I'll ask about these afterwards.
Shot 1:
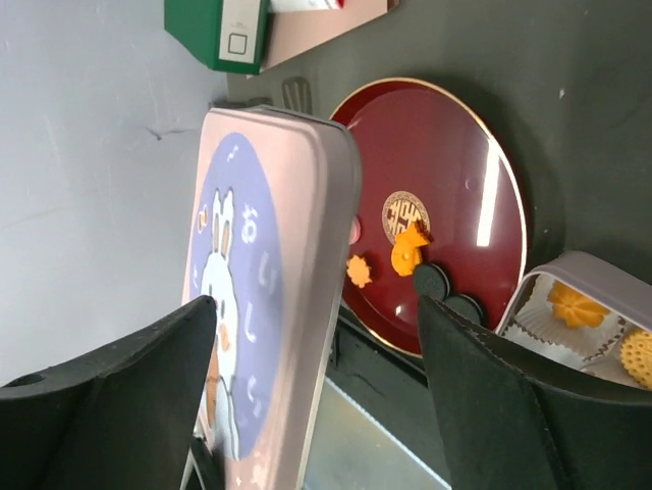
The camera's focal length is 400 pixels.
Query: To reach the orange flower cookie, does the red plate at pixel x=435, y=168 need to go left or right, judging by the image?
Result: right
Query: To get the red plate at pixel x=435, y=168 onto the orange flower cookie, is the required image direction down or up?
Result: down
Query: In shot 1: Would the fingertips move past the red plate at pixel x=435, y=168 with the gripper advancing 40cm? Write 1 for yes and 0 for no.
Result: 1
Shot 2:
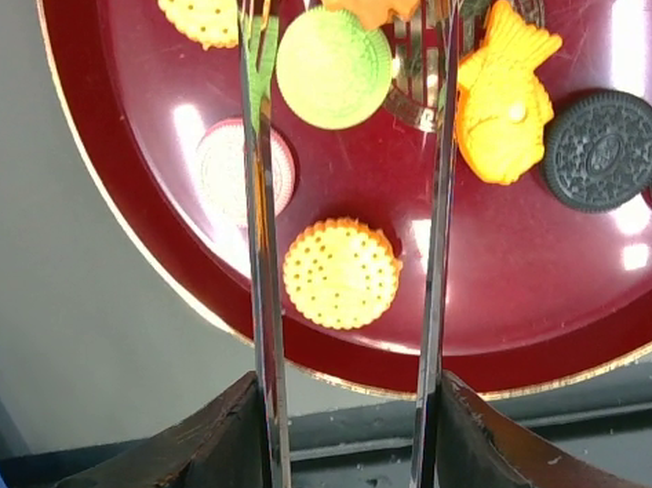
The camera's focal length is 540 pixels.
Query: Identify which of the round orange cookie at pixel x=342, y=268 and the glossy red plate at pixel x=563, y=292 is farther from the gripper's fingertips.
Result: the glossy red plate
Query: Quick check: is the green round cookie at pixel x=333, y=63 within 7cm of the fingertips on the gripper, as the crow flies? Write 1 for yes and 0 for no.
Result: 0
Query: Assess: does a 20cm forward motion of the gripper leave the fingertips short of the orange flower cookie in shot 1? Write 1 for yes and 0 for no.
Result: 0
